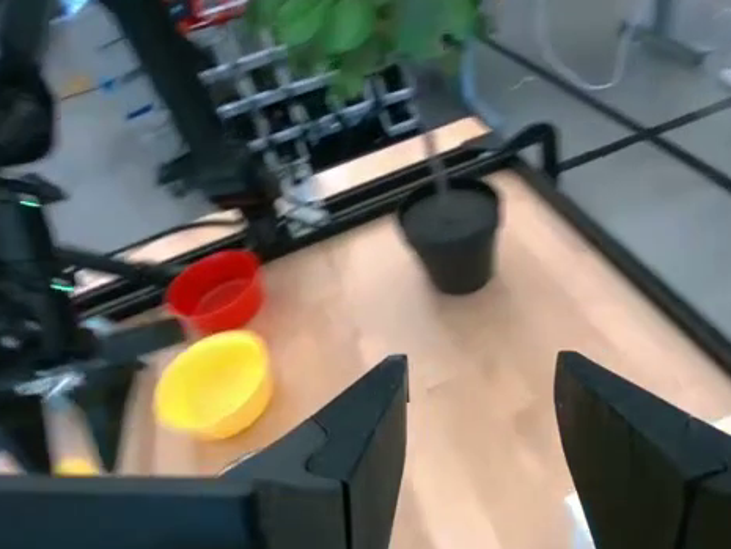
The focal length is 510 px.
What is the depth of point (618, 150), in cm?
218.9
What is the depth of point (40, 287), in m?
0.328
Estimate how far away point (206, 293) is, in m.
0.664
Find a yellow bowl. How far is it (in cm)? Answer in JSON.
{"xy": [214, 387], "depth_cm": 55.8}
